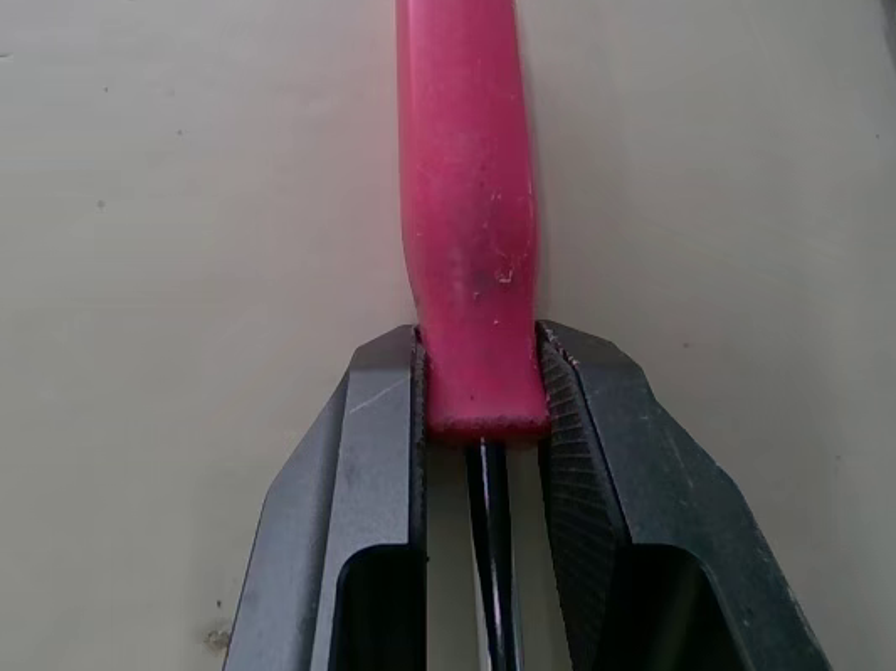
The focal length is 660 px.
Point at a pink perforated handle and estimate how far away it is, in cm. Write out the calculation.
Pixel: (463, 130)
Opposite edges: (401, 189), (532, 181)
Size in pixels = √((532 - 401)² + (189 - 181)²) = 131 px
Real size ≈ 1.9 cm
Distance = focal length × real size / size in pixels = 660 × 1.9 / 131 = 9.6 cm
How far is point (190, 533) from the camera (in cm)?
8.9
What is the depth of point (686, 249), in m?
0.111
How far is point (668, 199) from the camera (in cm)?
11.4
